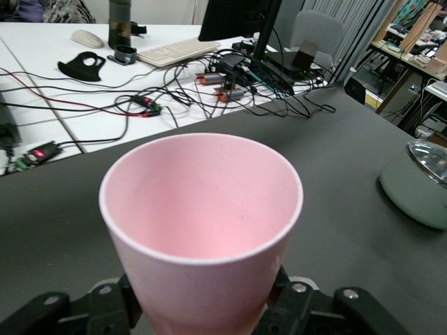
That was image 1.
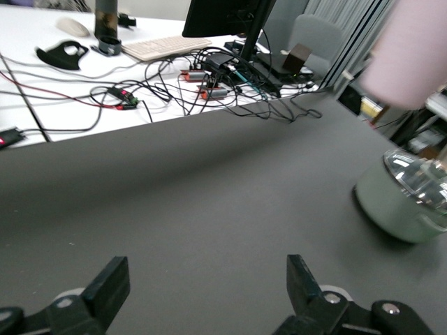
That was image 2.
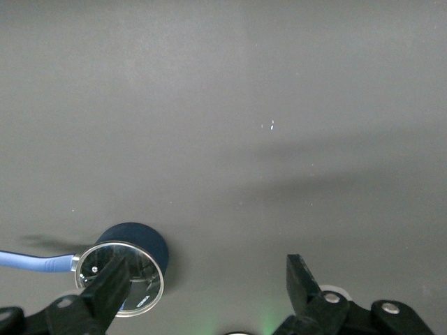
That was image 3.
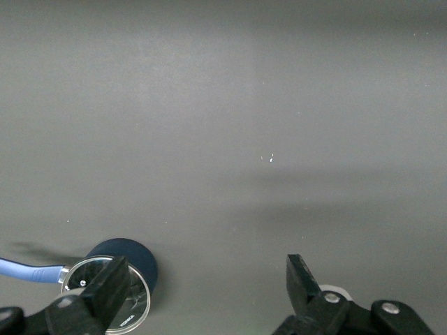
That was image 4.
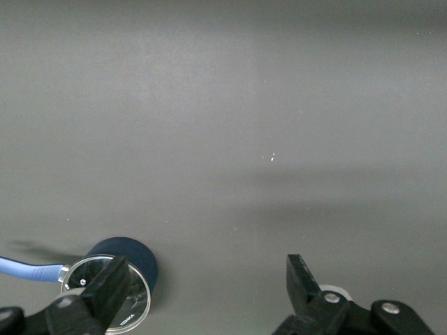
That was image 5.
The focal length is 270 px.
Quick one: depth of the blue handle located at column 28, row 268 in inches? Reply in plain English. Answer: Approximately 19.7 in.
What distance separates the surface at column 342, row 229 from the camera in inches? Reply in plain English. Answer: Maybe 22.3 in.
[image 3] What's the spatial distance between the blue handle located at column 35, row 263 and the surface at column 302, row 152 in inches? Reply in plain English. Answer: 21.5 in or so.
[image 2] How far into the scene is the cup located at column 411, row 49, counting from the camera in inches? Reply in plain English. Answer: The camera is 7.8 in from the cup located at column 411, row 49.
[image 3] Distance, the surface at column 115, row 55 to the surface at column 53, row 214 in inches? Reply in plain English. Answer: Around 14.0 in, point to point.
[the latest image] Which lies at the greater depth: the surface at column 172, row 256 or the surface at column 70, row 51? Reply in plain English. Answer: I'd go with the surface at column 172, row 256.
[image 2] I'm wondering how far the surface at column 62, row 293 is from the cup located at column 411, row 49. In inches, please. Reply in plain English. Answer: roughly 19.8 in
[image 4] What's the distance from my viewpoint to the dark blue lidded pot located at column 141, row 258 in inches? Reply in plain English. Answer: Roughly 21.6 in.
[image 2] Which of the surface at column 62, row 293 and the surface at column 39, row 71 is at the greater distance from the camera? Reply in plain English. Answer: the surface at column 39, row 71
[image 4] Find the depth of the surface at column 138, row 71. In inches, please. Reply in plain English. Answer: I'd say 19.8 in.
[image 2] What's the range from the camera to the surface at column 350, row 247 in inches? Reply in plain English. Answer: Depth: 25.3 in.
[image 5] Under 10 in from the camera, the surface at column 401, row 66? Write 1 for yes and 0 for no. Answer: 0
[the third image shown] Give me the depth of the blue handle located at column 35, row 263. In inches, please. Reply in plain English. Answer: Its depth is about 19.7 in.
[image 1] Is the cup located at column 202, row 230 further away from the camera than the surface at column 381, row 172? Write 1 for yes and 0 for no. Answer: 0
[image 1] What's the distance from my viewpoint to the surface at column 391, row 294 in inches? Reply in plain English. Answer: It's 21.4 in away.
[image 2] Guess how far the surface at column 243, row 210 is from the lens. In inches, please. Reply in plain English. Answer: 24.2 in from the camera.
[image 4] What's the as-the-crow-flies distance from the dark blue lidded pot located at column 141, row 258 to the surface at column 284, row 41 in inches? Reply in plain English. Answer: Straight line: 19.7 in.
